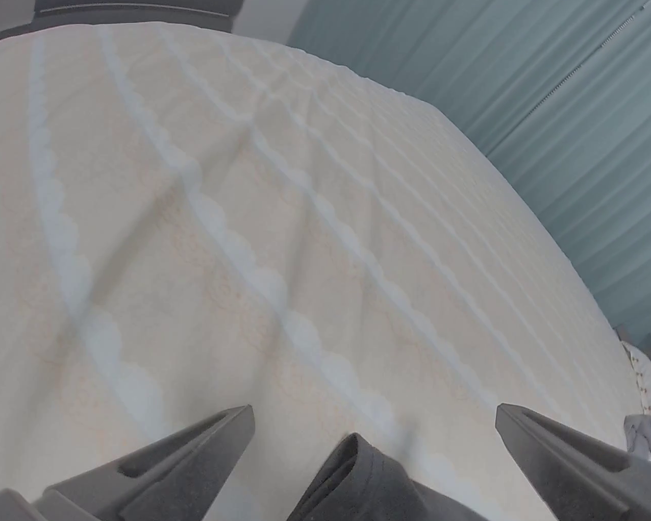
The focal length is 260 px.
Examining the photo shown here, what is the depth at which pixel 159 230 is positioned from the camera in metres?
0.127

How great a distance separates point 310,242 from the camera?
0.172 meters

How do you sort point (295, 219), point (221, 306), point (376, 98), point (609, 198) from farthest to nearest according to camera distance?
point (609, 198), point (376, 98), point (295, 219), point (221, 306)

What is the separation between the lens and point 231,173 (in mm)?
175

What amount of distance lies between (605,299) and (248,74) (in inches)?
75.29

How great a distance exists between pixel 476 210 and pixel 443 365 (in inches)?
13.21

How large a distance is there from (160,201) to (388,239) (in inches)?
6.50

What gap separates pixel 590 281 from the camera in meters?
1.039

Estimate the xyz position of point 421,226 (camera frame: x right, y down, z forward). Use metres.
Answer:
(0.097, -0.036, 0.259)

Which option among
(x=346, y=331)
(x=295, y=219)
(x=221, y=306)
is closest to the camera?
(x=221, y=306)

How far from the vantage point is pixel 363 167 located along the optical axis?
27.3 cm

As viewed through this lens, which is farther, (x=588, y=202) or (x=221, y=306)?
(x=588, y=202)

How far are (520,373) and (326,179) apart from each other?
0.262 m

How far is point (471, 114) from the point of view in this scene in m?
1.205

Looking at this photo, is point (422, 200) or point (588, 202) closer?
point (422, 200)

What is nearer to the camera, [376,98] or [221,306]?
[221,306]

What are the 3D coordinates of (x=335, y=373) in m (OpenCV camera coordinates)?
(0.004, 0.057, 0.128)

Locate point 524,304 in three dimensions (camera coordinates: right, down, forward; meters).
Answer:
(0.269, 0.057, 0.293)

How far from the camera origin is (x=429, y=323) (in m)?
0.182

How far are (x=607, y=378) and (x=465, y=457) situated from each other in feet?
2.023

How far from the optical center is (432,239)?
0.257m

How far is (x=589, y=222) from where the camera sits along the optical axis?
3.167 ft

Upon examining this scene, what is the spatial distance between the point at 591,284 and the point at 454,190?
146.5cm
